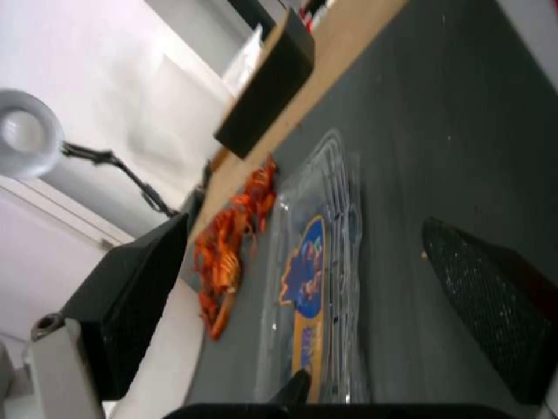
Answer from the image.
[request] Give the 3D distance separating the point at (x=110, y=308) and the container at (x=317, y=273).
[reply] 8.3 inches
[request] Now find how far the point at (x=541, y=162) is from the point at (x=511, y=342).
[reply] 5.1 inches
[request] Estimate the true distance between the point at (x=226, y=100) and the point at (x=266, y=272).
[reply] 18.7 inches
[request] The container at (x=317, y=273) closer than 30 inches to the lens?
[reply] yes
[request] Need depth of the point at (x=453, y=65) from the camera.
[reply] 9.6 inches
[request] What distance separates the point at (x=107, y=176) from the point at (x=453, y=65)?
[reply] 42.5 inches
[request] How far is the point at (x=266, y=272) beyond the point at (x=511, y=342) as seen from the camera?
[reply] 11.3 inches
